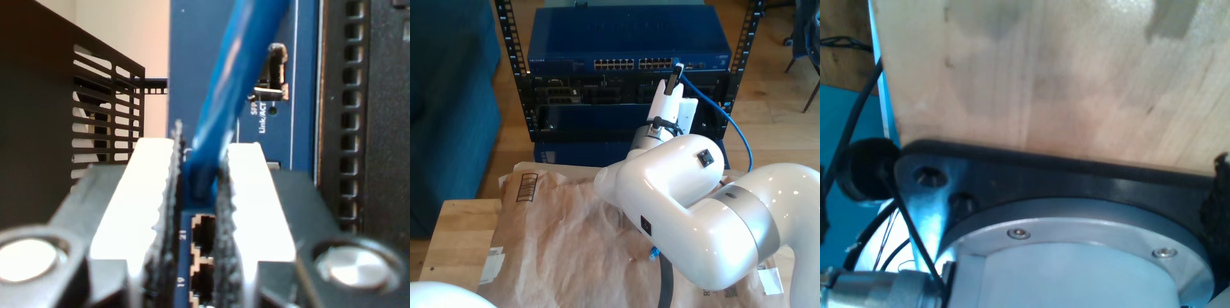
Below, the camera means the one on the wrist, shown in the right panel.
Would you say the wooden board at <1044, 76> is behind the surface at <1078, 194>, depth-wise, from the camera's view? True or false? False
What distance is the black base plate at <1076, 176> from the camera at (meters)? 0.133 m
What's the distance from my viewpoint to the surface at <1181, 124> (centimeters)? 11.9 cm
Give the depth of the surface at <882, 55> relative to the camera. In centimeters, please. 11.0 cm
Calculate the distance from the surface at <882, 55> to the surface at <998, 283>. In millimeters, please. 83 mm
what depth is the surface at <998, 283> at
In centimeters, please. 13.7 cm
